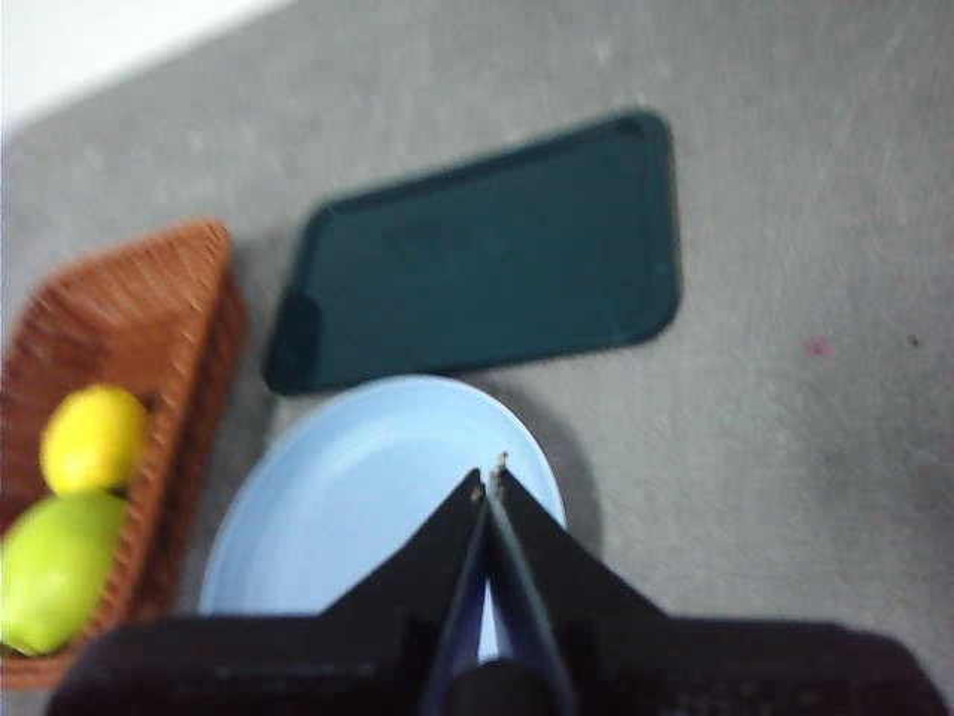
Would a gripper entering from the right border of the photo reach the yellow lemon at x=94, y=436 sooner than one entering from the left border?
[A] yes
[B] no
[B]
To push the green apple off the farther of the photo's left and right edges, which side of it do I poke, left or right?
[A] left
[B] right
[A]
If the gripper must move toward the green apple, should it shift right or left in the camera image?
[A] right
[B] left
[B]
Would the yellow lemon be left of centre in a horizontally flipped copy of this image?
[A] yes
[B] no
[B]
